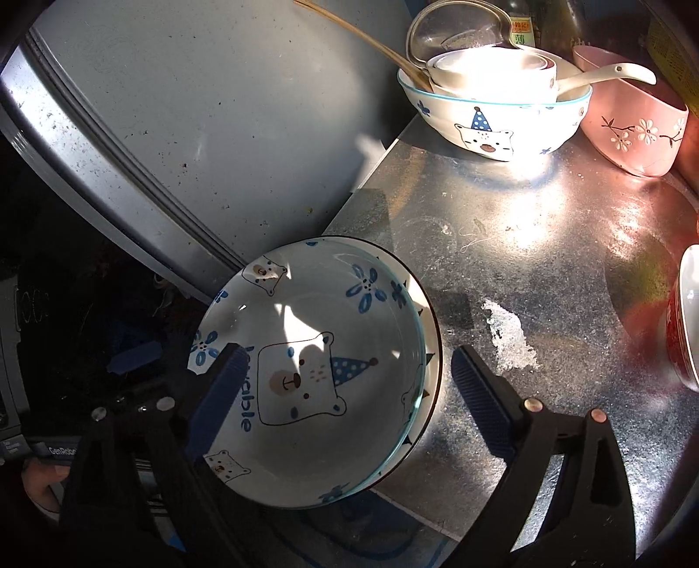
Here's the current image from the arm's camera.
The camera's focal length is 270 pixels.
Input: What's the distance from my viewpoint to pixel [158, 166]? No need to be exact. Spell it out.
Output: Seven inches
Input: What's the distance from my viewpoint to pixel [221, 68]? No need to be exact. Spell it out.
Output: Six inches
Input: What's the distance from my viewpoint to pixel [140, 285]? No need to be exact. Spell it out.
Output: Fifty-four inches
Input: What's the distance from my viewpoint to pixel [534, 89]? No need to be exact. Spell it out.
Output: Five inches
Input: What's the distance from my viewpoint to pixel [209, 118]? No need to be exact. Spell it out.
Output: Seven inches
Input: What's the distance from my viewpoint to pixel [386, 412]? No need to be exact. Spell it out.
Output: Five inches
Input: How much distance lies between pixel [158, 166] and pixel [534, 89], point to point? No need to be exact. Spell it out.
Output: Twelve inches
